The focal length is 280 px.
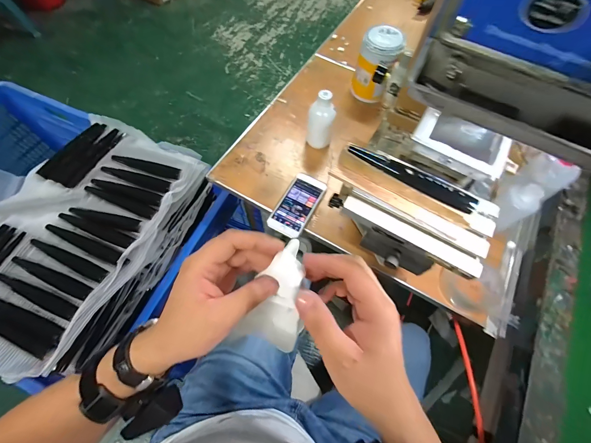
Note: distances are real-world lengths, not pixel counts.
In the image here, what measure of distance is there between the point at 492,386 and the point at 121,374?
670 mm

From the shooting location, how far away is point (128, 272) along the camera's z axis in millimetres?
542

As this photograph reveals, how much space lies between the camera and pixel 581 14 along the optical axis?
0.12 m

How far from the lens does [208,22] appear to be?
212.5 centimetres

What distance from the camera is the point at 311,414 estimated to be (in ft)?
1.69

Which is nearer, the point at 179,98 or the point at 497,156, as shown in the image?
the point at 497,156

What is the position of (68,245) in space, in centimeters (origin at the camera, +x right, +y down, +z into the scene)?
(-44.0, 4.6, 53.9)

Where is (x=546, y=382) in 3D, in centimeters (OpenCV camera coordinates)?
(37.4, 24.0, 41.3)

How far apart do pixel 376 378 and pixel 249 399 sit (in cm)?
36.4

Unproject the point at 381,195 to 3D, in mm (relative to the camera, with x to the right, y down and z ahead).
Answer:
(122, -38, 392)

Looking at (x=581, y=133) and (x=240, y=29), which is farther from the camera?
(x=240, y=29)

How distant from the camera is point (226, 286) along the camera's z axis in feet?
0.98

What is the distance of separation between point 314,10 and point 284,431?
8.623 feet

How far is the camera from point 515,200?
536 mm

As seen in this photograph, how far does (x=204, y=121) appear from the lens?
1598mm

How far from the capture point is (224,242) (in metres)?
0.25

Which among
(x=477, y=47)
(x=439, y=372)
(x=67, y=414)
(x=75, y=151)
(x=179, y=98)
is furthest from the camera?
(x=179, y=98)

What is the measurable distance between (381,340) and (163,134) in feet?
5.88

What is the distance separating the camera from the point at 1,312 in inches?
19.42

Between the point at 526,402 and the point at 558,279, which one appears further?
the point at 558,279

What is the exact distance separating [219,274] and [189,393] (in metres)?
0.35

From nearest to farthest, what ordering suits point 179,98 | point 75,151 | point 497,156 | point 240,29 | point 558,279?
point 497,156, point 558,279, point 75,151, point 179,98, point 240,29

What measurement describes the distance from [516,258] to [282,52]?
74.91 inches
